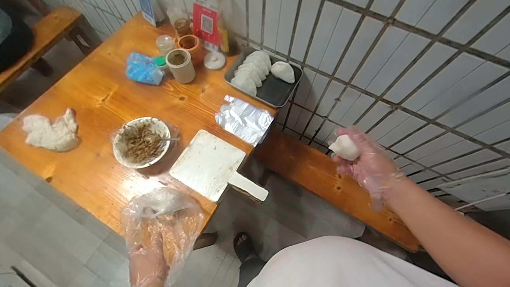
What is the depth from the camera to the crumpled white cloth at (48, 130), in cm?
73.3
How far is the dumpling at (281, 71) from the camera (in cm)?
82.1
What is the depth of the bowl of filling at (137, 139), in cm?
70.3
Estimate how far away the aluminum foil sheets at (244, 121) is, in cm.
76.9
